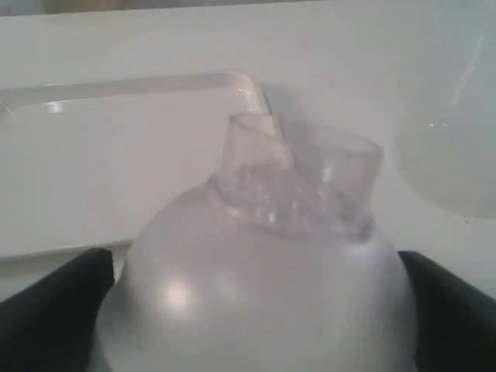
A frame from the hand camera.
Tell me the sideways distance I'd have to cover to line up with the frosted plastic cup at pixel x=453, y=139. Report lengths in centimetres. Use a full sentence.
Seen from the wrist camera, the frosted plastic cup at pixel x=453, y=139 is offset from the fingertips by 15.3 cm to the right.
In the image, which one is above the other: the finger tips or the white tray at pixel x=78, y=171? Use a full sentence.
The white tray at pixel x=78, y=171 appears above the finger tips in the image.
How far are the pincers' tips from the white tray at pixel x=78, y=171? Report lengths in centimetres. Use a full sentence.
The gap between the jaw tips and the white tray at pixel x=78, y=171 is about 18.8 cm.
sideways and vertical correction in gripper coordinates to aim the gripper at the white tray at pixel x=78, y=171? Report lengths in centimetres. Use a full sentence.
The alignment correction needed for the white tray at pixel x=78, y=171 in gripper coordinates is 11.7 cm to the left and 2.3 cm down.
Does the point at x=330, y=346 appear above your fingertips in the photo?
No.
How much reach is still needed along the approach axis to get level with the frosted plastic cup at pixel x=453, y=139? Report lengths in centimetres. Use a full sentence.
In the pointing direction, the distance still to close between the jaws and the frosted plastic cup at pixel x=453, y=139 is 17.6 cm.
